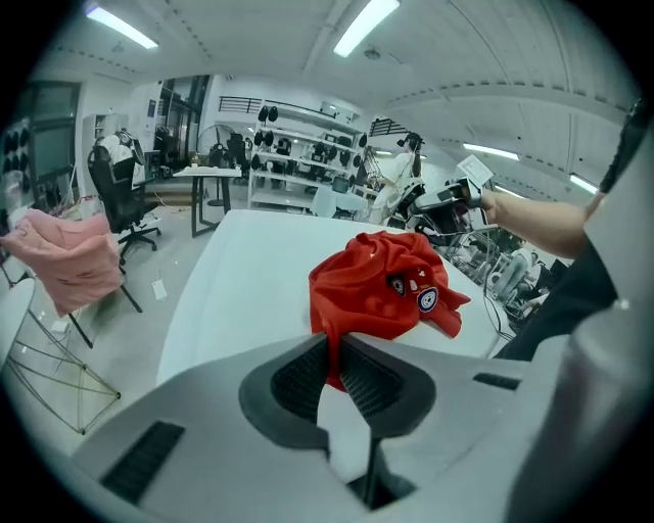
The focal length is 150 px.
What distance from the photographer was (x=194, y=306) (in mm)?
162

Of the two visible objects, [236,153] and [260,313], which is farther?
[236,153]

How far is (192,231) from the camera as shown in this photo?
1.428m

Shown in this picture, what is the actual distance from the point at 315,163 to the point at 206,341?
303.4 centimetres

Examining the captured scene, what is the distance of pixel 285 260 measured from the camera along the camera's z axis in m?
0.301

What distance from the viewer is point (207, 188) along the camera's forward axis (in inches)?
111.30

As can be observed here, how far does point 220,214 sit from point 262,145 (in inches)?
53.29

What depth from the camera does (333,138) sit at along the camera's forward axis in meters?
2.533

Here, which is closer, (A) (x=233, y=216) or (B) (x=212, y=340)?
(B) (x=212, y=340)

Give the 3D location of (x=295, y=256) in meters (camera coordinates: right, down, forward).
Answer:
(-0.073, -0.003, 0.323)

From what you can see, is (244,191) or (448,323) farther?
(244,191)

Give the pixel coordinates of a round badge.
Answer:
[426, 299]

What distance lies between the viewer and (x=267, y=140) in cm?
207.1

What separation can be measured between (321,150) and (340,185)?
0.899 meters

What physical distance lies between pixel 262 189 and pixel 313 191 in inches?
50.77

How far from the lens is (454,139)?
2.744 m

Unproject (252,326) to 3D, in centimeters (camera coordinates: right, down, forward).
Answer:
(-9.6, 8.5, 17.1)

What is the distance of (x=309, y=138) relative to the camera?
7.565 feet
